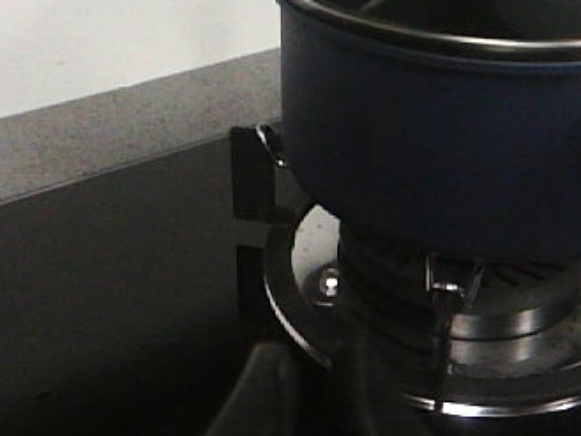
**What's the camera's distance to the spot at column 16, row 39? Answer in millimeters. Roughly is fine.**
502 mm

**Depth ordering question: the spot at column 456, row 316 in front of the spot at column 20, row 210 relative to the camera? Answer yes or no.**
yes

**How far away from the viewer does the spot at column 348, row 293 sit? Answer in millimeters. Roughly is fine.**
365 mm

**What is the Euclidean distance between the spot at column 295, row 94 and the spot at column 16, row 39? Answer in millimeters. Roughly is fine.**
268 mm

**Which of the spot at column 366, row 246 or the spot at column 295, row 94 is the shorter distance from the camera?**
the spot at column 295, row 94

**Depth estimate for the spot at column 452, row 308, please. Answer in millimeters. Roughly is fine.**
302 mm

